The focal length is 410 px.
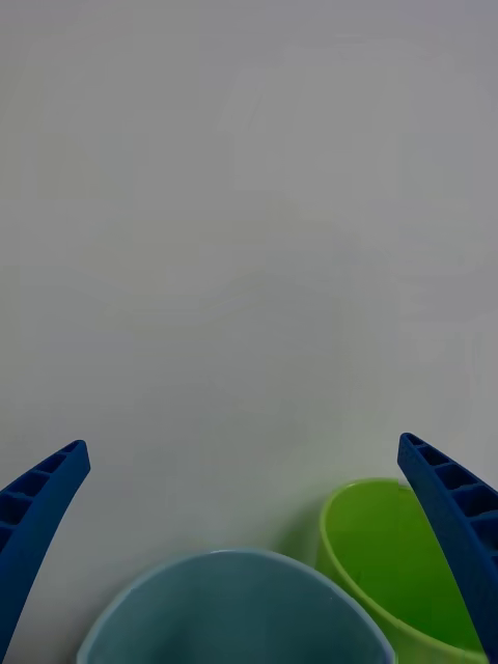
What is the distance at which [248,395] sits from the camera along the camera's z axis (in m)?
0.272

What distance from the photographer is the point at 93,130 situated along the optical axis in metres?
0.200

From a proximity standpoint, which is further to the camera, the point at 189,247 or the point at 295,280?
the point at 295,280

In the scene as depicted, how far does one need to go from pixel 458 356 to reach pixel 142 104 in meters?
0.382

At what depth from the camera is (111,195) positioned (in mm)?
207

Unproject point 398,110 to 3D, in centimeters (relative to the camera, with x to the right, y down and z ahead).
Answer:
(11.3, -16.7, 30.2)

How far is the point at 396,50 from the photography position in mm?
294

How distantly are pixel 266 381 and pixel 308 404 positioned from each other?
0.168 ft

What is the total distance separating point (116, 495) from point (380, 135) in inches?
11.86

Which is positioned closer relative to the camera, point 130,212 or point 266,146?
point 130,212

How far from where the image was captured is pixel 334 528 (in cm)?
34.3

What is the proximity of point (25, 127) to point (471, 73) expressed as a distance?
349 mm

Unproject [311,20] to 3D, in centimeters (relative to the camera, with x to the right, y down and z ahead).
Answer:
(4.1, -19.8, 25.5)

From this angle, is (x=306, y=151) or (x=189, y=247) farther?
(x=306, y=151)

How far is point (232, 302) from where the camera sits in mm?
249

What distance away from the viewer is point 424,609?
14.50 inches

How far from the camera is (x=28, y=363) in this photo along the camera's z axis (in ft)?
0.647

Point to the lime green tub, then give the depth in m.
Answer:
(398,565), 0.374 m
